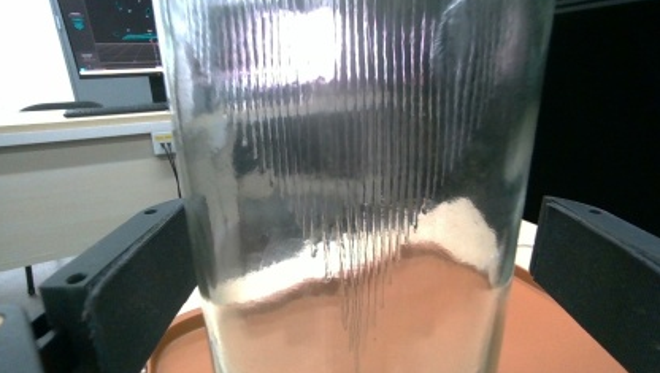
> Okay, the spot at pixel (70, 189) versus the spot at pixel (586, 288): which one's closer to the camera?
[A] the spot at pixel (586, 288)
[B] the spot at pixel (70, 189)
[A] the spot at pixel (586, 288)
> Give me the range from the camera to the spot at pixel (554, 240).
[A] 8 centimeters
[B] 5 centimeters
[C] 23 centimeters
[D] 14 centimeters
[A] 8 centimeters
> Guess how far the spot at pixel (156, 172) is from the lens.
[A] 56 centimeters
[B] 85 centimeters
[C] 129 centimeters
[C] 129 centimeters
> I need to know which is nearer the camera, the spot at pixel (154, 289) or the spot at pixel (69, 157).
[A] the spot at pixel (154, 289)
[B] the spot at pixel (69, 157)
[A] the spot at pixel (154, 289)
